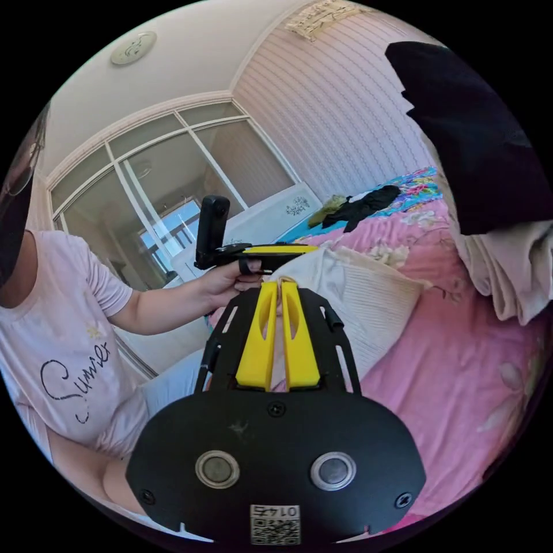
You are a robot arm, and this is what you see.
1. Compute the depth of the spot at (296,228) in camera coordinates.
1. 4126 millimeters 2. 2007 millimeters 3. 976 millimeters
2
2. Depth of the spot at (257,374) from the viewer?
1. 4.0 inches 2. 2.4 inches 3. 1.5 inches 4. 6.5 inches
2
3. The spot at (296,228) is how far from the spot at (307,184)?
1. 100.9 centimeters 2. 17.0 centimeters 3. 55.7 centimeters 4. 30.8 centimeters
1
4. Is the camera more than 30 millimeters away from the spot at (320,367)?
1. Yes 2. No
1
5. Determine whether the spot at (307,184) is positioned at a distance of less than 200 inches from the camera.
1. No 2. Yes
2
